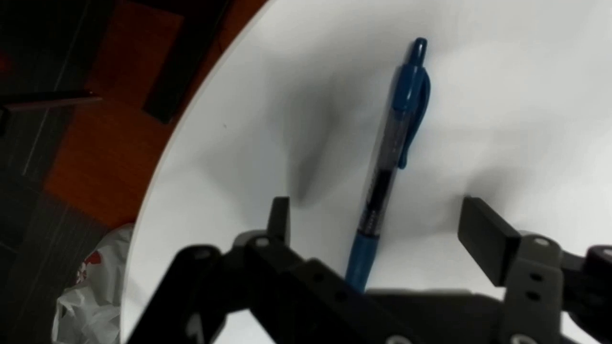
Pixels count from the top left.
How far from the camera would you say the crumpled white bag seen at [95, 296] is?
approximately 79.3 cm
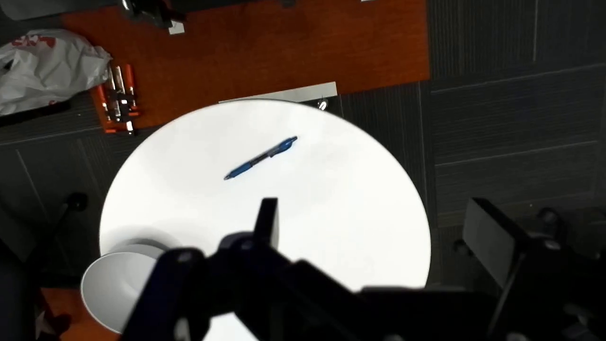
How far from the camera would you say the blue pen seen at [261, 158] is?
approximately 57.7 cm
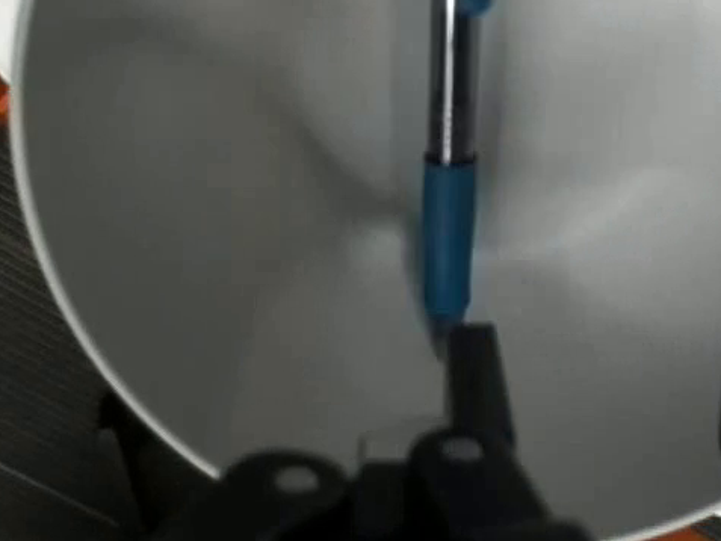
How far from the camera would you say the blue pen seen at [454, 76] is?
approximately 23.6 cm
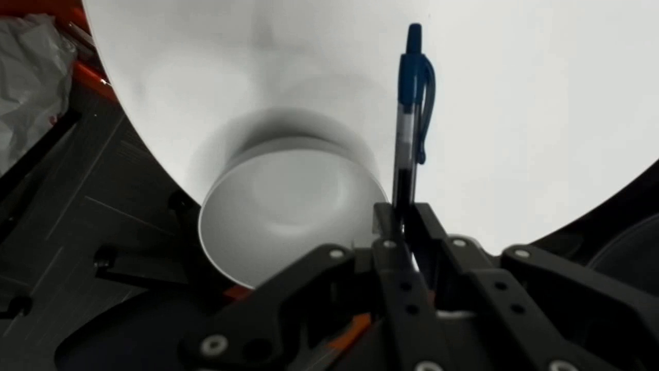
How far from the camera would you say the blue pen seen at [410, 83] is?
approximately 15.2 cm
